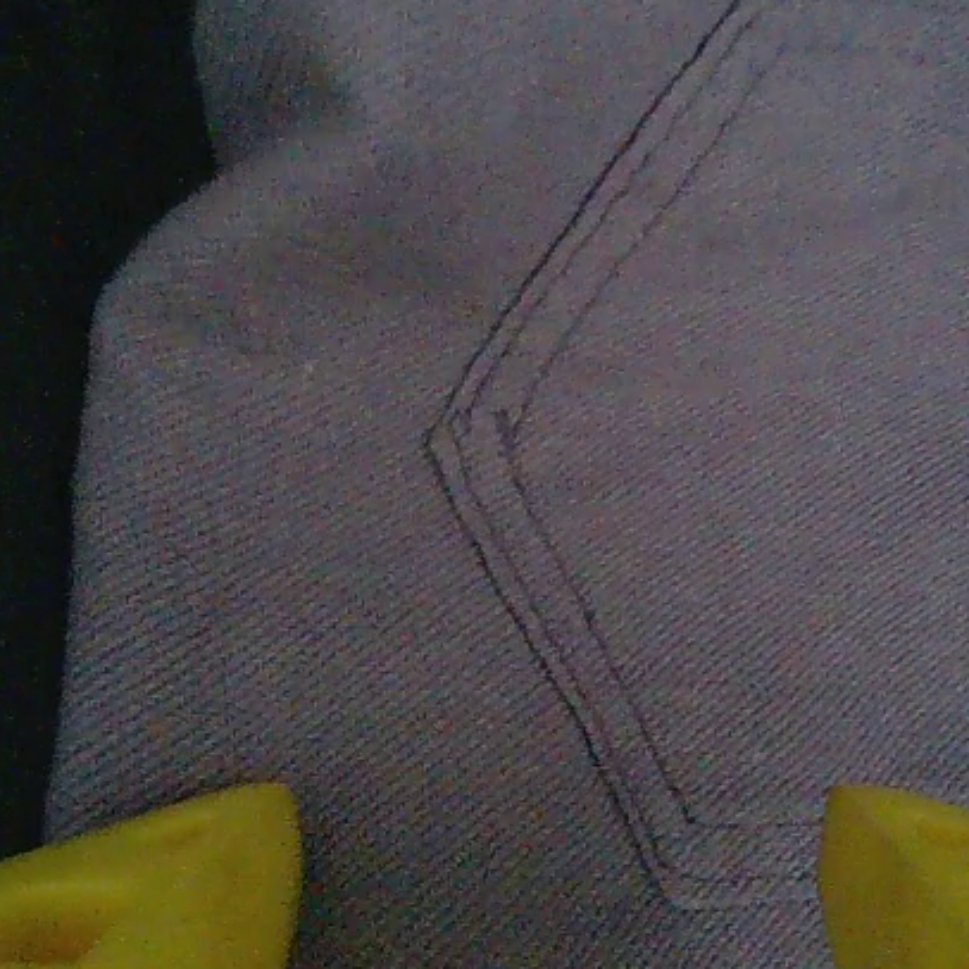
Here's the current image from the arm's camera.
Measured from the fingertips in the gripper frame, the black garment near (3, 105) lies 5.2 cm to the left, 6.6 cm up and 2.5 cm forward.
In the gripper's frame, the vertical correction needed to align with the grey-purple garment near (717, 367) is 3.4 cm up.
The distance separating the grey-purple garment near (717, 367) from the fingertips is 5.9 cm.
